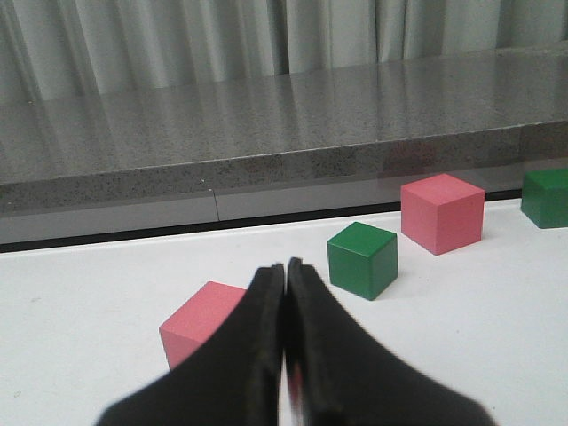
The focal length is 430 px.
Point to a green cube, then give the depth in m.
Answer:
(548,198), 0.466 m

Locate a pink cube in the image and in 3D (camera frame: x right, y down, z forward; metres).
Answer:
[200,320], at (-0.061, 0.092, 0.317)

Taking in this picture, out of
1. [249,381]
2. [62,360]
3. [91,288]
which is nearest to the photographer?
[249,381]

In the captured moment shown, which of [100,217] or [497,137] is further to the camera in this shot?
[100,217]

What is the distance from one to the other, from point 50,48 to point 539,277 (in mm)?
1154

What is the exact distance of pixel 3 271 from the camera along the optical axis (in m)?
0.53

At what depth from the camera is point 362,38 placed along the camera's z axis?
1.08 metres

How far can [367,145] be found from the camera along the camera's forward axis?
1.694 ft

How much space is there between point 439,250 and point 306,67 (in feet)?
2.54

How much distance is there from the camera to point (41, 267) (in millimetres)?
529

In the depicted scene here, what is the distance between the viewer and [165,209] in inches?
22.21

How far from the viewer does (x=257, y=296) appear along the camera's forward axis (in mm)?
102

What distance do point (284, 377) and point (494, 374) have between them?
193 millimetres

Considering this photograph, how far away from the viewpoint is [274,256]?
0.49m

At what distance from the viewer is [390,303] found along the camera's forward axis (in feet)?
1.31

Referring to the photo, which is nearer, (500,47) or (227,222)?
(227,222)

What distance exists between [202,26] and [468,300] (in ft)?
3.07

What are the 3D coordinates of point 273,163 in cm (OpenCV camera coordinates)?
(-1.3, -3.6, 52.6)

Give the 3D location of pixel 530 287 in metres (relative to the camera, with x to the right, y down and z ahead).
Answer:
(0.222, 0.085, 0.398)
